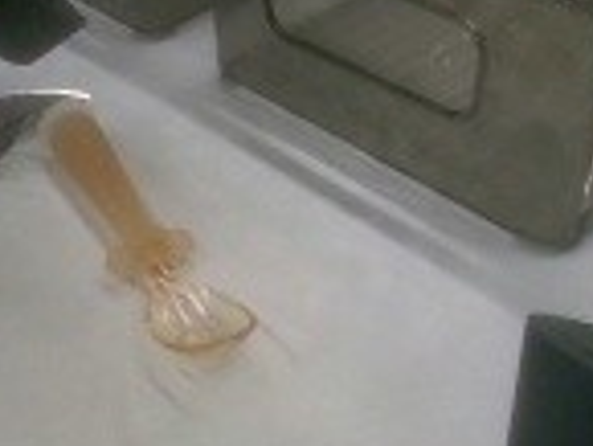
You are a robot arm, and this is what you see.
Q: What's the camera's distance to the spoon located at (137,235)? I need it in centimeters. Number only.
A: 27.4
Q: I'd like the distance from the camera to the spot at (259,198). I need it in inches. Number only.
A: 11.5
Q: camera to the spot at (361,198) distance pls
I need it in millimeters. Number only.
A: 292
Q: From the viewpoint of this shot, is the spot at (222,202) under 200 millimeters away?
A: Nope
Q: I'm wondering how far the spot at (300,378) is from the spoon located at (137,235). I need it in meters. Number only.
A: 0.073
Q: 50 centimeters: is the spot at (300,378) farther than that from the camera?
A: Nope
